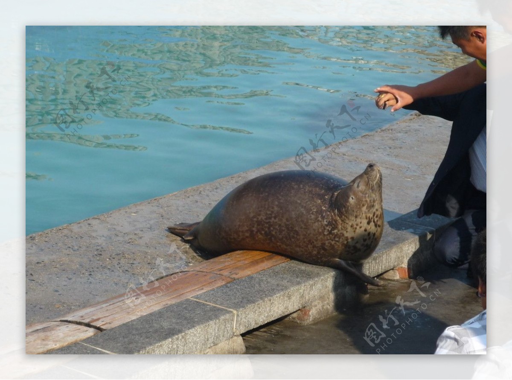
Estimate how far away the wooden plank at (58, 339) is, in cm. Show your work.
Edges: (25, 352), (98, 330)
Actual size ≈ 37.4 cm
Apparent size = sqrt((98 - 25)^2 + (352 - 330)^2) = 76 px
Focal length ≈ 1320 px
Depth = focal length * actual size / apparent size = 1320 * 37.4 / 76 = 649.6 cm
